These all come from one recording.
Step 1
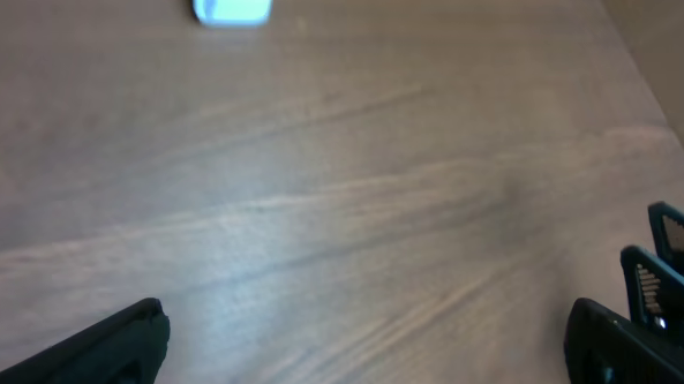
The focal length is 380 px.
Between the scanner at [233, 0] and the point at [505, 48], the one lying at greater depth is the point at [505, 48].
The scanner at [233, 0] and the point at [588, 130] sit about 63.4 centimeters from each other.
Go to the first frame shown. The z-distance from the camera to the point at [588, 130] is 67.0 centimeters.
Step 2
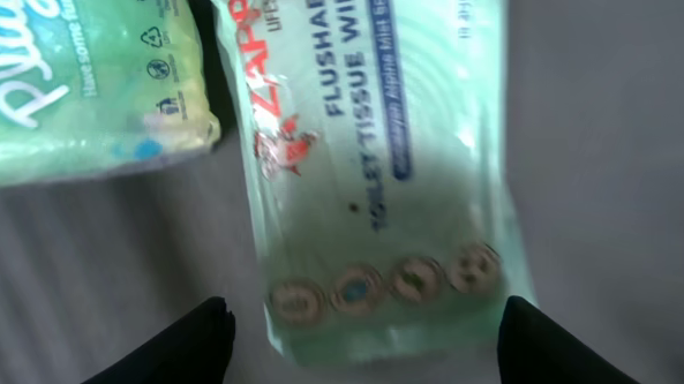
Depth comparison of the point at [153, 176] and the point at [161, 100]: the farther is the point at [153, 176].
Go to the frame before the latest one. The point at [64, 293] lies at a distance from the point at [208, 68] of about 27.0 centimeters.
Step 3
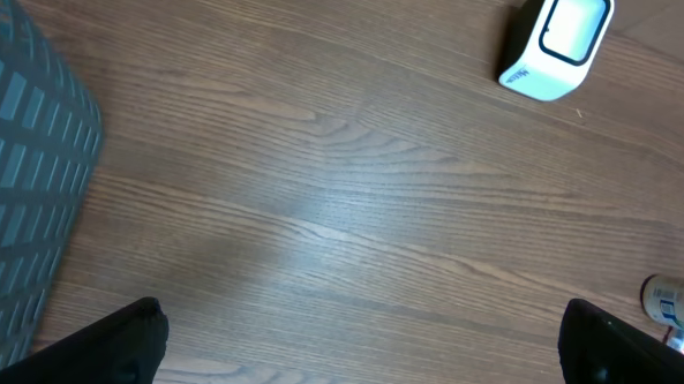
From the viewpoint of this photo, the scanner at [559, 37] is 42.6 centimeters away.
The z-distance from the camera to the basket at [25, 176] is 23.6 centimeters.
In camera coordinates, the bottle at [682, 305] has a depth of 46.0 centimeters.
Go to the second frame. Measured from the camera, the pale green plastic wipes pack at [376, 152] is 8.3 centimeters away.
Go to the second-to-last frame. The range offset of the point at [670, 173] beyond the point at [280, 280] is 2.2 centimeters.
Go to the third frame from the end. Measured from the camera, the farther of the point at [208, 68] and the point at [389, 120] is the point at [389, 120].
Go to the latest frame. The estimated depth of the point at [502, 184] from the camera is 47.7 centimeters.
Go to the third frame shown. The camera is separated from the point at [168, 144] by 39.2 centimeters.
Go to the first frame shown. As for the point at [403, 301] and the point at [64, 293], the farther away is the point at [403, 301].
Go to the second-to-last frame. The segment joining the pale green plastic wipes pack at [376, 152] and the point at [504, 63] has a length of 5.6 centimeters.
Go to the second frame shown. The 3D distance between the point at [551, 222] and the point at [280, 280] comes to 8.5 centimeters.
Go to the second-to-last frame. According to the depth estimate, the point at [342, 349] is 9.7 centimeters from the camera.
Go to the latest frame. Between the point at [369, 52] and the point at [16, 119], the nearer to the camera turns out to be the point at [16, 119].
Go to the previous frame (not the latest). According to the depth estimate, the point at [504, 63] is 10.8 centimeters from the camera.
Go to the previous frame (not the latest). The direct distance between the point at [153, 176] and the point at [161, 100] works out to 3.9 centimeters.
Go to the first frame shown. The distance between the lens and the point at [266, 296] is 38.3 centimeters.
